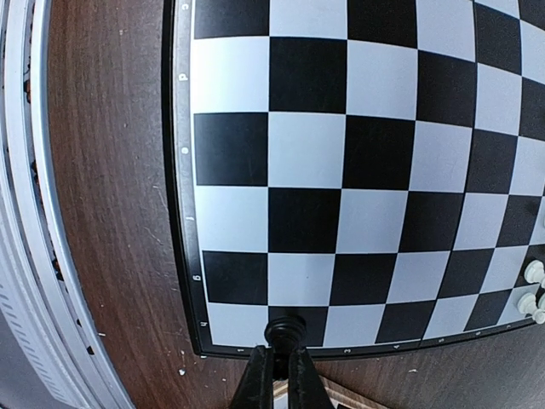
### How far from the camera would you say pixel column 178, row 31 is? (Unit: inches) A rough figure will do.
Maybe 4 in.

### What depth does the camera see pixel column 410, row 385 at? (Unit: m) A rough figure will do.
Somewhere near 0.19 m.

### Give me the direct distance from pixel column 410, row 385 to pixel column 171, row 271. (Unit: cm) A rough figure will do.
The distance is about 21 cm.

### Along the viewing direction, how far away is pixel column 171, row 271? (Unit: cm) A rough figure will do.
That's 16 cm.

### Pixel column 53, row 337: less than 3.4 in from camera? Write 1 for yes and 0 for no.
0

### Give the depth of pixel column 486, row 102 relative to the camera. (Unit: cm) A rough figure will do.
11 cm.

